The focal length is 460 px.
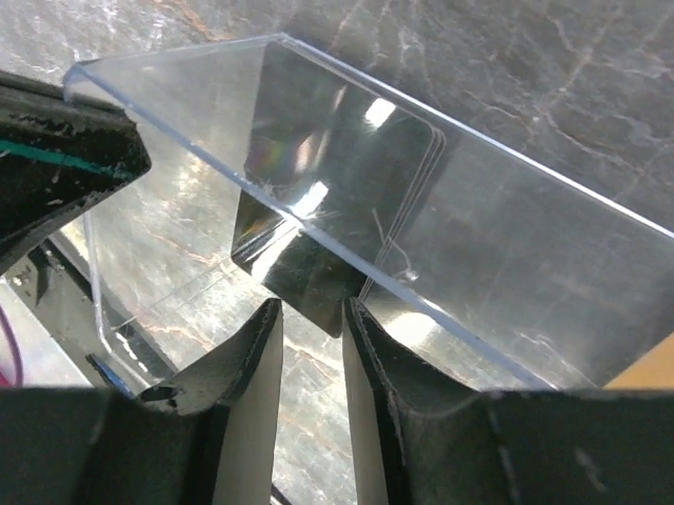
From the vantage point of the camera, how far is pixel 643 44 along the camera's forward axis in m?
0.09

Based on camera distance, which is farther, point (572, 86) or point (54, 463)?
point (572, 86)

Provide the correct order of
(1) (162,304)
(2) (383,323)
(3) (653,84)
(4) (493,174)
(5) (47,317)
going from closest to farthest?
(3) (653,84) → (4) (493,174) → (2) (383,323) → (1) (162,304) → (5) (47,317)

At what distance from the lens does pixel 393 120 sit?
12.1cm

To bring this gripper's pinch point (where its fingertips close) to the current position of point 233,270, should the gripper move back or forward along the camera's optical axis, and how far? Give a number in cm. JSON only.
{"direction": "forward", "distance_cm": 4.5}

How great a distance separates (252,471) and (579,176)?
9.1 centimetres

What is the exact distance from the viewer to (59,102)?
0.284 feet

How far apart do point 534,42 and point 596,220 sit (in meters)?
0.04

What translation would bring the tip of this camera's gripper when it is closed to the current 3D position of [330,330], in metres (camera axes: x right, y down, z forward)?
(0.005, 0.013, 0.027)

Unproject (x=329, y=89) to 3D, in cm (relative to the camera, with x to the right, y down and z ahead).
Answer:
(-0.2, -4.5, 12.6)

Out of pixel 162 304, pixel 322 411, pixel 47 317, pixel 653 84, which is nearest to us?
pixel 653 84

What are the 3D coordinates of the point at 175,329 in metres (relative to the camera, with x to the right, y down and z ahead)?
(-0.092, 0.044, 0.253)

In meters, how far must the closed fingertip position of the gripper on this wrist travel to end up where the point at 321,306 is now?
0.02

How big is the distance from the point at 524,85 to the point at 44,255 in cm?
32.4

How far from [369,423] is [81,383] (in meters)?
0.41

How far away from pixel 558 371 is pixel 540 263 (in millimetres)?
34

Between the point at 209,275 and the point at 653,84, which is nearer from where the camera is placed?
the point at 653,84

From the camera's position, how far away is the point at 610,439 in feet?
0.10

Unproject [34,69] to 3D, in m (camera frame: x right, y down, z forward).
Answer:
(-0.146, -0.088, 0.211)

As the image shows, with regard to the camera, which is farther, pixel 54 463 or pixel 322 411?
pixel 322 411

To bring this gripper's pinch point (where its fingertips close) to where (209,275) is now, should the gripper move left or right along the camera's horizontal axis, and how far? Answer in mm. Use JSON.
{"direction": "left", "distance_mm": 51}

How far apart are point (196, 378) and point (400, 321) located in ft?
0.28

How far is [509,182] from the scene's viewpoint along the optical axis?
0.368 ft

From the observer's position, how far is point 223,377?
81 millimetres

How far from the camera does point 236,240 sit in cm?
18.4

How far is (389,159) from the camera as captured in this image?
0.414ft

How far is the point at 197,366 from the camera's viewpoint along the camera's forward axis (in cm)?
8.8
